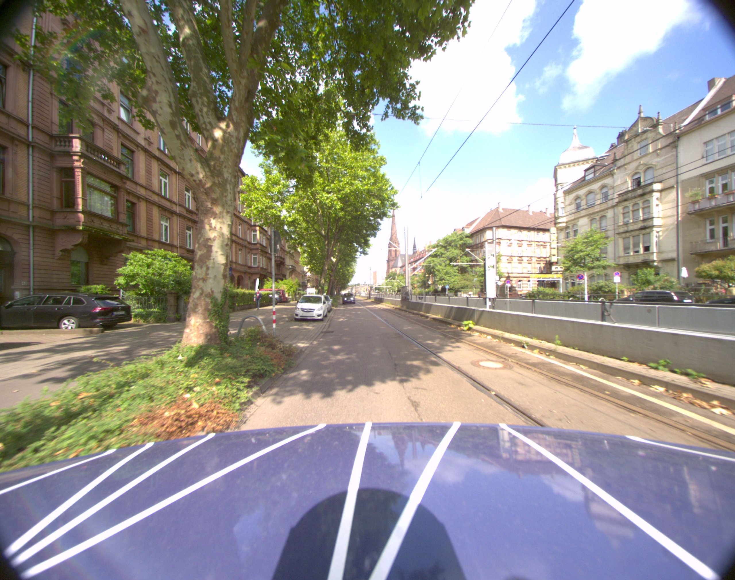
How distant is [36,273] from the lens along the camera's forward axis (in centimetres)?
1231

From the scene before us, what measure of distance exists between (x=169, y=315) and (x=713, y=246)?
41.3 m

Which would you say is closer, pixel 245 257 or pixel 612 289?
pixel 612 289

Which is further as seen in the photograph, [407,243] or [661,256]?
[661,256]

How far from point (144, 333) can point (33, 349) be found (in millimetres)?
2948

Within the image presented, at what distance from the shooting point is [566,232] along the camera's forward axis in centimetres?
3787

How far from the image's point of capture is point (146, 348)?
7.63m

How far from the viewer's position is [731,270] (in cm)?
1790

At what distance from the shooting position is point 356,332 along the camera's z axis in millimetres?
11171

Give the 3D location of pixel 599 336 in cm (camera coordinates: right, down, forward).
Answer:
(470, 94, 524)

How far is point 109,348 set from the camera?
7.62m

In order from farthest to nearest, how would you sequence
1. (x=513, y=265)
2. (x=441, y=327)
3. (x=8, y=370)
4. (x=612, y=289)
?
(x=513, y=265), (x=612, y=289), (x=441, y=327), (x=8, y=370)

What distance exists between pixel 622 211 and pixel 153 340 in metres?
42.6

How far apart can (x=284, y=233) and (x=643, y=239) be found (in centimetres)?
3831

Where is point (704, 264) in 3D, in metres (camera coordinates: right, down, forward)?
(30.20, -2.26, 23.25)

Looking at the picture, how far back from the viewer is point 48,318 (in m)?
9.54

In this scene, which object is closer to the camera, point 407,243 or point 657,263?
point 407,243

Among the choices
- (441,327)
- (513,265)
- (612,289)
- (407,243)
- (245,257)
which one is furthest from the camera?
(513,265)

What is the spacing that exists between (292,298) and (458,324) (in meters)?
35.1

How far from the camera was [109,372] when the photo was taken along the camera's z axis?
5358 mm

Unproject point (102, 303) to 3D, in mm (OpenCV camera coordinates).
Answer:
(-10411, 538, 10331)

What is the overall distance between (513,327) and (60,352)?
12.8 meters

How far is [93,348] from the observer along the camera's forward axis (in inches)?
299
